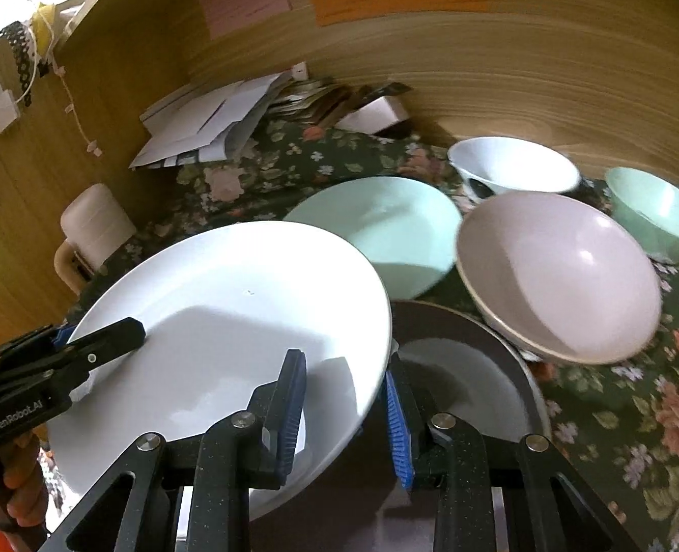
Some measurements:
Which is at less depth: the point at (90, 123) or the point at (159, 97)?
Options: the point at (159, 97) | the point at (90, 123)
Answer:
the point at (90, 123)
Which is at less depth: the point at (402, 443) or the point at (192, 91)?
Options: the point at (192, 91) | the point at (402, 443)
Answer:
the point at (402, 443)
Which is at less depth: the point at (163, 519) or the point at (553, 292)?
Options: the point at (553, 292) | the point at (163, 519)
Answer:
the point at (163, 519)
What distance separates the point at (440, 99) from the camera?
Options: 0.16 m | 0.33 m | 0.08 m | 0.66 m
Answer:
0.33 m
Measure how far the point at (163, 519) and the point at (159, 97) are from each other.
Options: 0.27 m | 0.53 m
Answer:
0.53 m
